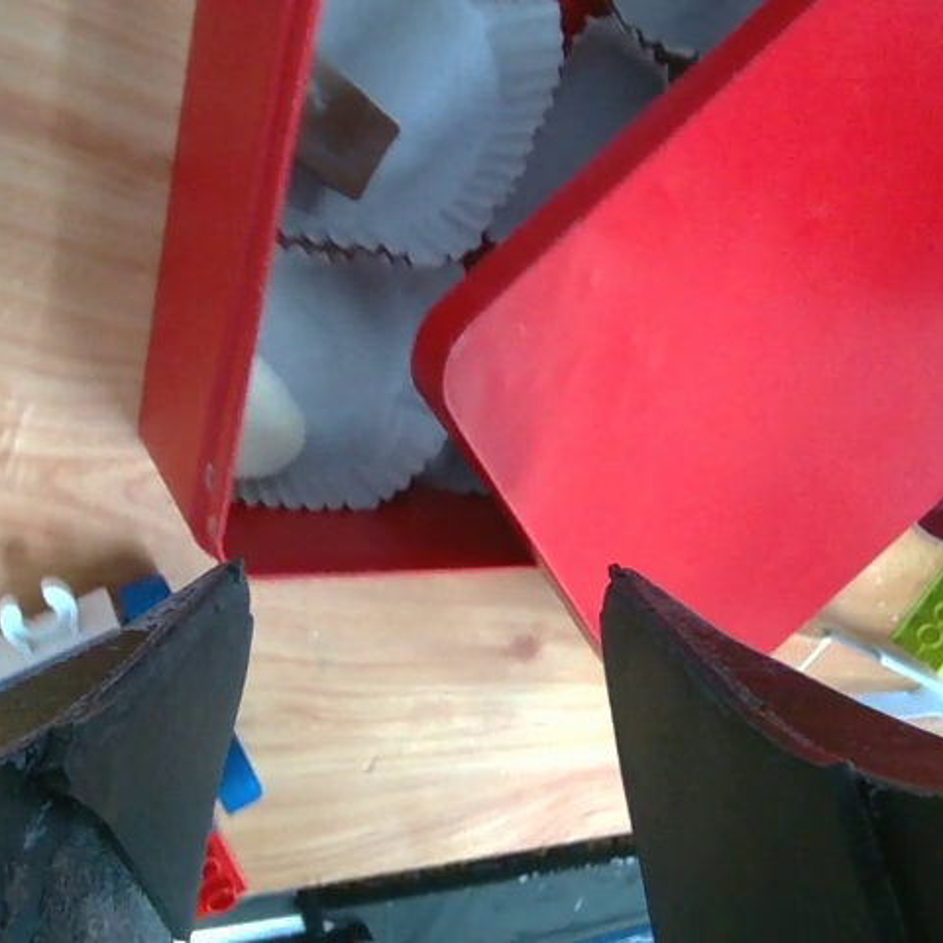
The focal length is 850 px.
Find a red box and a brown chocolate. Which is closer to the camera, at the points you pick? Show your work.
Red box: pixel (221, 258), depth ~ 16.9 cm
Brown chocolate: pixel (346, 134), depth ~ 19.7 cm
Comparison: 16.9 < 19.7
Answer: red box
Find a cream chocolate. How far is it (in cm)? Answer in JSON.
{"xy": [268, 421], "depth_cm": 21.8}
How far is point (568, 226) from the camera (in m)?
0.171
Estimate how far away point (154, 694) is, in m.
0.096
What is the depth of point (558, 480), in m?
0.197
